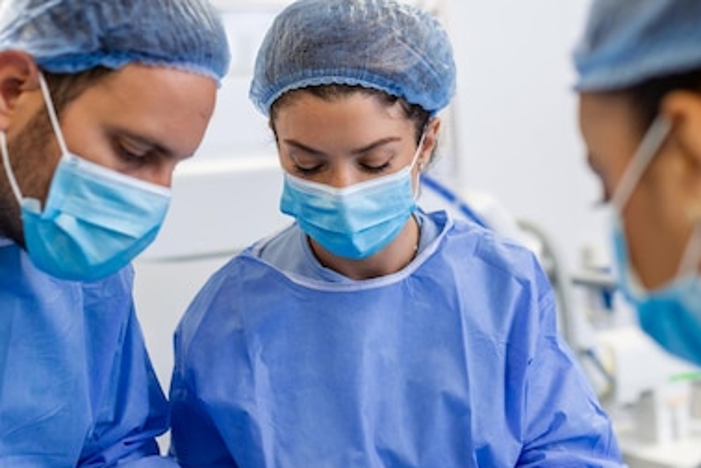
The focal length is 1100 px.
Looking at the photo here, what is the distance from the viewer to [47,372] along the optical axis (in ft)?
4.61

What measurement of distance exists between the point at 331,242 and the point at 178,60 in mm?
388

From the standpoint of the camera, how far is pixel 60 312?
1.42m

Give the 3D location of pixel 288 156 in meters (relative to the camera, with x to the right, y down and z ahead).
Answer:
(-0.09, -0.11, 1.57)

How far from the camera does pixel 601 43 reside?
84cm

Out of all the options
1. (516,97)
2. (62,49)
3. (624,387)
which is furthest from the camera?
(516,97)

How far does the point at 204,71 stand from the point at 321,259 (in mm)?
427

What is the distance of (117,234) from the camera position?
1.30 metres

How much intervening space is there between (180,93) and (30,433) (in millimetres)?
468

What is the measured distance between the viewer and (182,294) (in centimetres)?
240

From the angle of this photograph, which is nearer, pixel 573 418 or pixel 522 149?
pixel 573 418

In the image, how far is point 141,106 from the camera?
1.26 metres

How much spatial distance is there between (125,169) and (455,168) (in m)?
1.71

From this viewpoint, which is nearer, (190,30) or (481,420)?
(190,30)

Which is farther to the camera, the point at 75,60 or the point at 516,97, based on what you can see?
the point at 516,97

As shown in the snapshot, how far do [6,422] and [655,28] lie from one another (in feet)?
3.09

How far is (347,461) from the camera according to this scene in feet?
4.92

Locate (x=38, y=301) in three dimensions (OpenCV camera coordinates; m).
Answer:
(-0.40, 0.09, 1.40)

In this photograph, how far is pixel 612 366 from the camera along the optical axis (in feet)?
8.60

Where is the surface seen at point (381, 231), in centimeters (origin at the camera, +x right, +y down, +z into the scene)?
(4, 0, 156)

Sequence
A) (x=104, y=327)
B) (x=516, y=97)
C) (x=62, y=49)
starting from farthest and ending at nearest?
1. (x=516, y=97)
2. (x=104, y=327)
3. (x=62, y=49)

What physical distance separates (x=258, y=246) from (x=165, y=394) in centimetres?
29

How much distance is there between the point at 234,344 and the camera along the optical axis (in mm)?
1585
